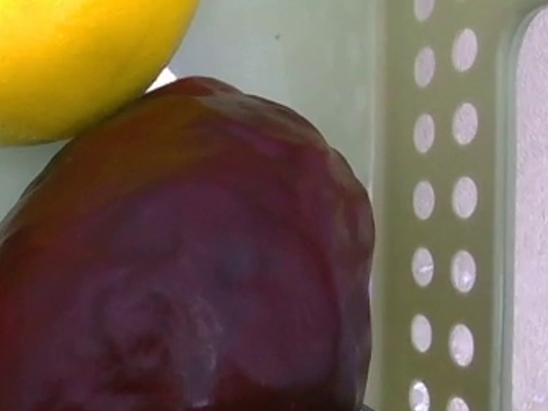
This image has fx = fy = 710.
<question>What's the additional depth of pixel <381, 171> compared with pixel <177, 287> in centimetres? A rough figure will do.</question>
<answer>9 centimeters</answer>
<question>In this image, is pixel <105, 189> over 4 centimeters away from the camera? (Y/N)</question>
<answer>Y</answer>
<question>For this image, determine the depth of pixel <262, 110>. Use centimetres. A rough figure will do.</question>
<answer>12 centimeters</answer>
<question>Now determine: pixel <460, 166> or pixel <331, 10>, which is farther from the camera?</question>
<answer>Pixel <331, 10></answer>
